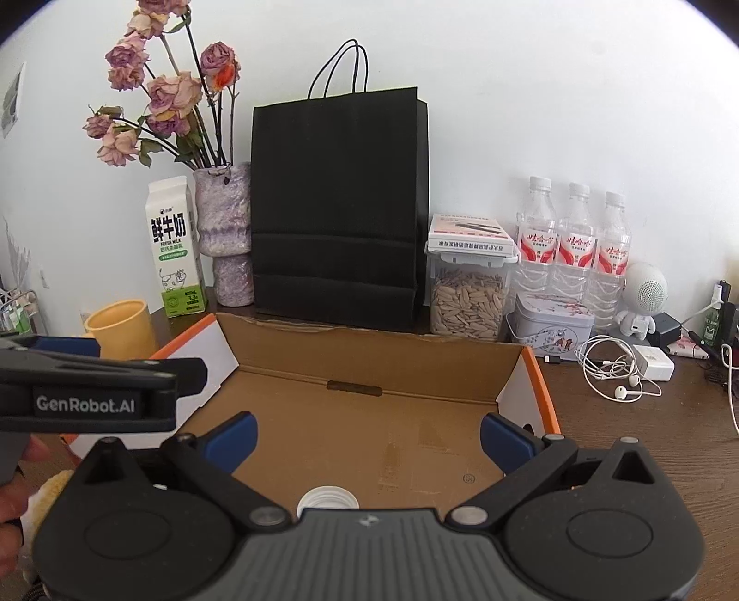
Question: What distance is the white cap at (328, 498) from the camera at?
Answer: The camera is 0.210 metres from the white cap at (328, 498).

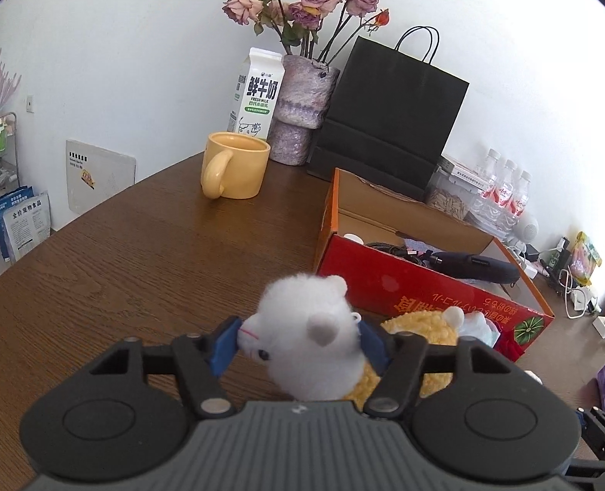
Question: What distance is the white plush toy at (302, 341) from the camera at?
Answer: The camera is 0.122 metres from the white plush toy at (302, 341).

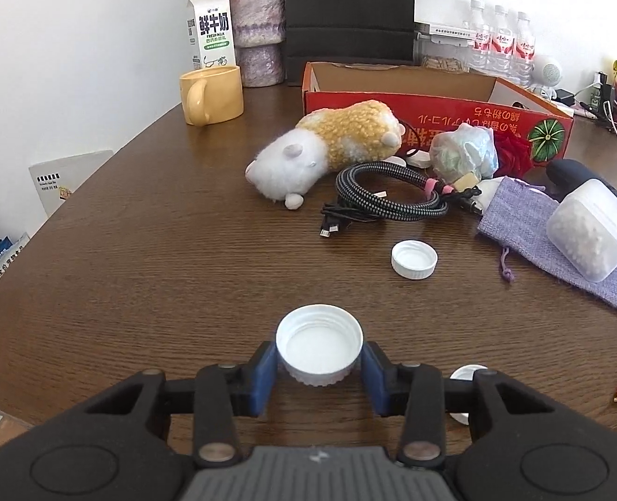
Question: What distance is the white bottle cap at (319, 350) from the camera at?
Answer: The camera is 0.152 metres from the white bottle cap at (319, 350).

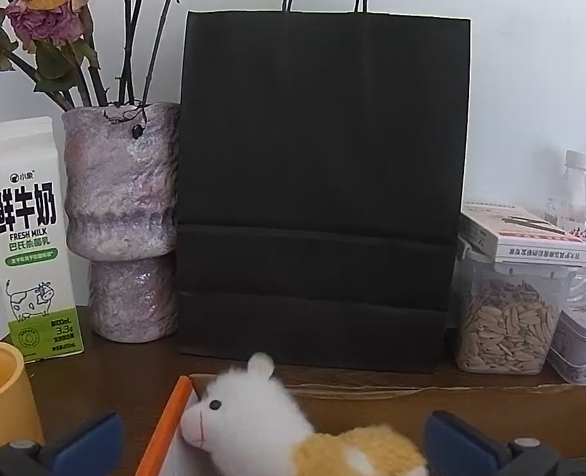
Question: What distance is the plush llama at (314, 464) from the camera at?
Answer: The camera is 0.203 metres from the plush llama at (314, 464).

